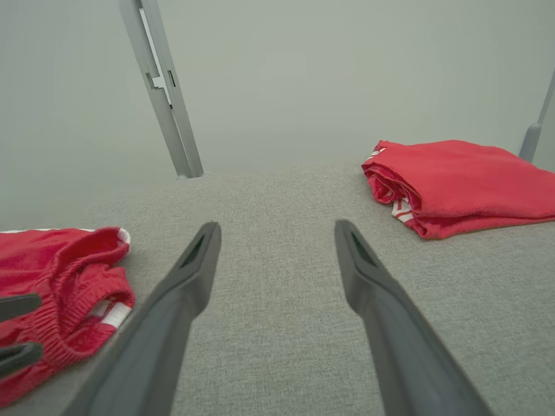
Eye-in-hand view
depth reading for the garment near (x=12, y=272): 216 mm.
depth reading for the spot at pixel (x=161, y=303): 72 mm.
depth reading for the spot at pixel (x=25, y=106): 652 mm.
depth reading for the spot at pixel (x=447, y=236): 263 mm.
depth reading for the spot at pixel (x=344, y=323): 205 mm.
